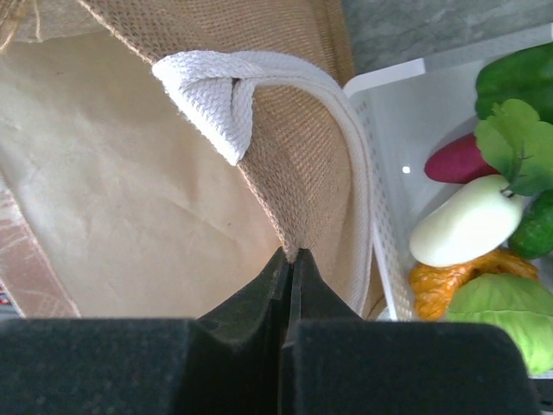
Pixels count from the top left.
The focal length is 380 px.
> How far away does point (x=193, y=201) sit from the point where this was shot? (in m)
0.330 m
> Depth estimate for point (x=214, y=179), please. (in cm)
33.0 cm
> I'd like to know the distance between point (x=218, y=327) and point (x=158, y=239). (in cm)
26.3 cm
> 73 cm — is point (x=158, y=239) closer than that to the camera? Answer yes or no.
Yes
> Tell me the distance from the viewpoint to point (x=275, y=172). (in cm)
12.6 cm
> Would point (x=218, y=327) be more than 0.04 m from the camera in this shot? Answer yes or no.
Yes
